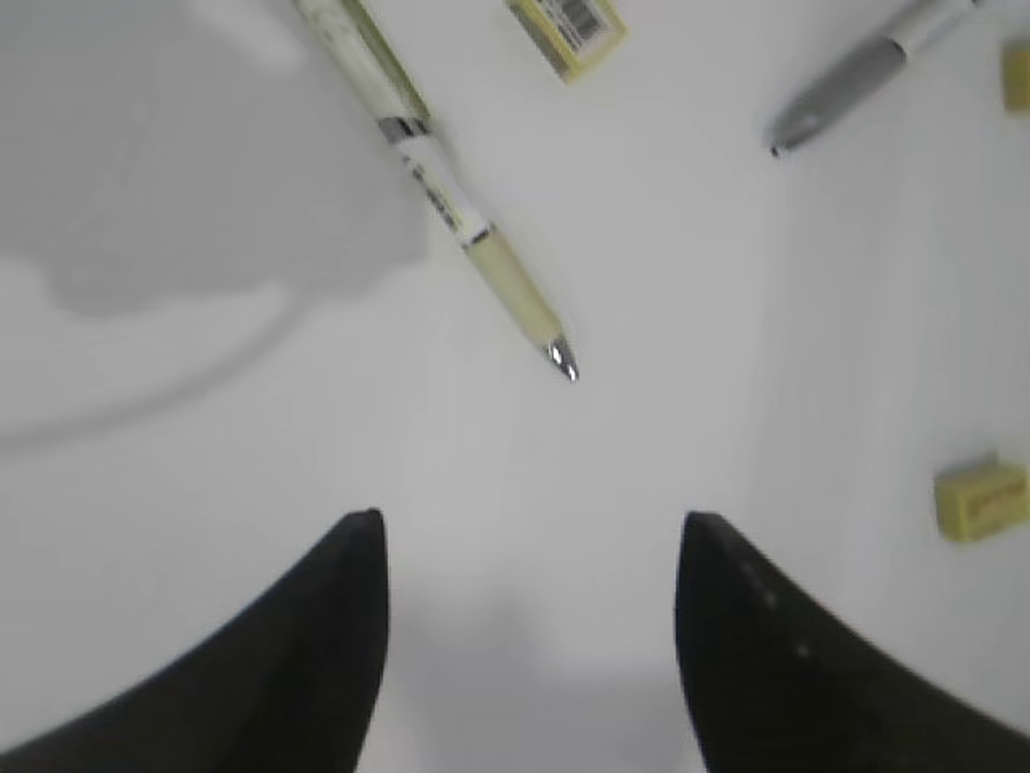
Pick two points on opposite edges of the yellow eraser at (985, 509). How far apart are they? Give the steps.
Actual size ~ 2.4 cm
Edges: (975, 468), (992, 533)
Size in pixels = sqrt((992 - 975)**2 + (533 - 468)**2) = 67 px
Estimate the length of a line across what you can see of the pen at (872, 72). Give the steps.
Actual size ~ 1.5 cm
Edges: (855, 50), (882, 84)
Size in pixels = sqrt((882 - 855)**2 + (84 - 50)**2) = 43 px
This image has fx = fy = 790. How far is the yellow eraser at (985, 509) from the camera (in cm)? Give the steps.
Distance = focal length * actual size / size in pixels = 790 * 2.4 / 67 = 28.3 cm
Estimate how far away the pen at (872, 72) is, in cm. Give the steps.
Distance = focal length * actual size / size in pixels = 790 * 1.5 / 43 = 27.6 cm
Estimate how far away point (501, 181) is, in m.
0.237
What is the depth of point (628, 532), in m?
0.266
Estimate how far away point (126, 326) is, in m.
0.213
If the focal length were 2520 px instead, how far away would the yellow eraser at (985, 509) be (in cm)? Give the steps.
Distance = focal length * actual size / size in pixels = 2520 * 2.4 / 67 = 90.3 cm
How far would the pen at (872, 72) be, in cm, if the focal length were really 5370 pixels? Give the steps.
Distance = focal length * actual size / size in pixels = 5370 * 1.5 / 43 = 187.3 cm
